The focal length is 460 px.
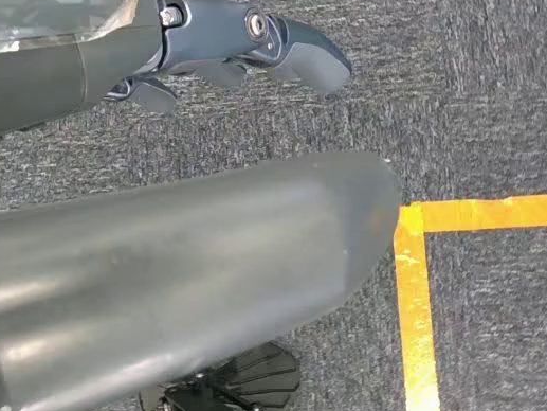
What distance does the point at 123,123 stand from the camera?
42.3cm

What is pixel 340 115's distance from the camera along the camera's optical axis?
0.431m

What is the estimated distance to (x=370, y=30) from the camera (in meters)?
0.435

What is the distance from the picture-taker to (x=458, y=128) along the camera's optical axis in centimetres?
43.4

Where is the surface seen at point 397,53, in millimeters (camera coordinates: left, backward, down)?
(-116, -435, -144)

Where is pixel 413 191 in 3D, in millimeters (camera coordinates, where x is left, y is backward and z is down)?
(-127, -431, -14)

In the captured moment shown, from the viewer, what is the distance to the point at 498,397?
42.1cm

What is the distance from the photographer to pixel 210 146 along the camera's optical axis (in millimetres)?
424

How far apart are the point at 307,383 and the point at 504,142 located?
0.285 meters

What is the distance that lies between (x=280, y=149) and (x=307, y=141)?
26 millimetres

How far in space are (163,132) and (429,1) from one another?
0.925 feet

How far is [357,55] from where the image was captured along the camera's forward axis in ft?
1.424

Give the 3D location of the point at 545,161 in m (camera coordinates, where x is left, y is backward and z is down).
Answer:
(-0.248, -0.436, -0.041)

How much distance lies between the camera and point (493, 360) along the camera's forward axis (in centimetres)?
42.2

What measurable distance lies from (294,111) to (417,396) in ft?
0.915

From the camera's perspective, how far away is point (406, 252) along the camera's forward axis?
428mm

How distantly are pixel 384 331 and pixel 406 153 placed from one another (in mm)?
163

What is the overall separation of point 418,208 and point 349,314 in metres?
0.115
